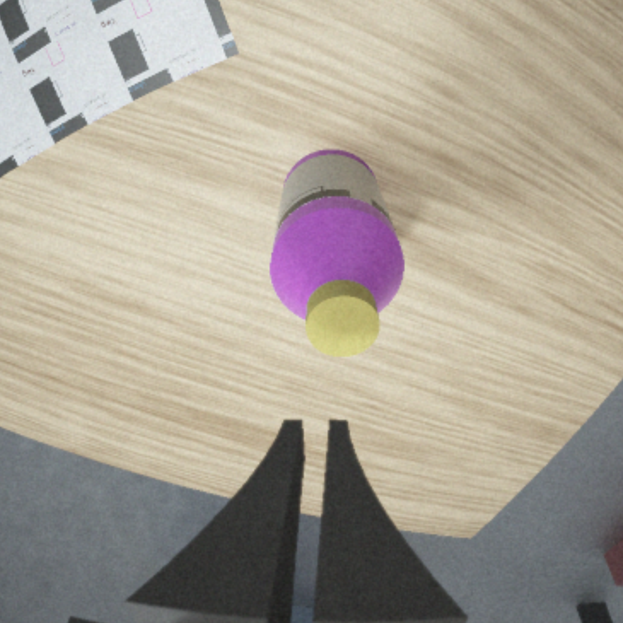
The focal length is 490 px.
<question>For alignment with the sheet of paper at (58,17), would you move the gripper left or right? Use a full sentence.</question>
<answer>To center on the sheet of paper at (58,17), the arm must translate left.</answer>
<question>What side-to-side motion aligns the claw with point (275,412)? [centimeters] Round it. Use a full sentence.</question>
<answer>Laterally, point (275,412) lies away from the gripper tips by 6 cm left.</answer>
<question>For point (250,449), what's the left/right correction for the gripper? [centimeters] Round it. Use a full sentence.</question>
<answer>The horizontal offset in the image from the tool tip to point (250,449) is 9 cm left.</answer>
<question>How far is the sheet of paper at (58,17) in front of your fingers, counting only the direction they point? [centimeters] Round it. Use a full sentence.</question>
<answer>The remaining forward travel before the fingers are even with the sheet of paper at (58,17) is 18 cm.</answer>
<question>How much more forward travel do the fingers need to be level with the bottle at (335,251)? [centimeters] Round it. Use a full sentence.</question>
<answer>Ignoring sideways offset, the bottle at (335,251) is ahead of the fingertips along the approach axis by 9 cm.</answer>
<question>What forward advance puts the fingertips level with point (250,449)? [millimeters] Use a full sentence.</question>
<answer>Point (250,449) lies ahead of the gripper tips, along the gripper axis, by 258 mm.</answer>
